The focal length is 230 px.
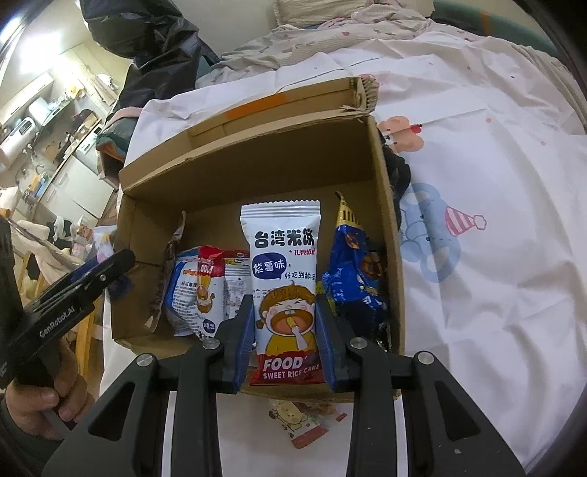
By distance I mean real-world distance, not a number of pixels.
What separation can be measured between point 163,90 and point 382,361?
789mm

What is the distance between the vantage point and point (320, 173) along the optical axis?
0.211 meters

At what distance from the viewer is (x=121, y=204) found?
222 millimetres

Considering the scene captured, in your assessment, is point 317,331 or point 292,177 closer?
point 317,331

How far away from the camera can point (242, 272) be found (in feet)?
0.587

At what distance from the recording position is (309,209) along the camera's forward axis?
11.9cm

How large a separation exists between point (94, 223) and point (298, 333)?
2715mm

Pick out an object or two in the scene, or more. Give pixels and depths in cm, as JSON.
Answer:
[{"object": "box", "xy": [256, 175], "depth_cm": 21.5}, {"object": "rice cake packet", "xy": [284, 290], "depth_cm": 10.7}]

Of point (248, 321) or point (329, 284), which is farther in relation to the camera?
point (329, 284)

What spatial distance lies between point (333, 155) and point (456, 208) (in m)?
0.156

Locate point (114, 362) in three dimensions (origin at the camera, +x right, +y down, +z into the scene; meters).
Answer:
(-0.307, 0.214, 0.279)

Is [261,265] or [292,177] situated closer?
[261,265]

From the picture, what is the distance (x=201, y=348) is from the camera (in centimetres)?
7.4

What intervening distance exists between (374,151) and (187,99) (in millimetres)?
614

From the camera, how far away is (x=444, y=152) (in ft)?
0.747

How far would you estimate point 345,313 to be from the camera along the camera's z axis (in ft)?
0.382

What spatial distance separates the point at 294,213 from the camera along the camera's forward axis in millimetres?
118

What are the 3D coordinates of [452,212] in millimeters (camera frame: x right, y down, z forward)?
(185, -35, 197)
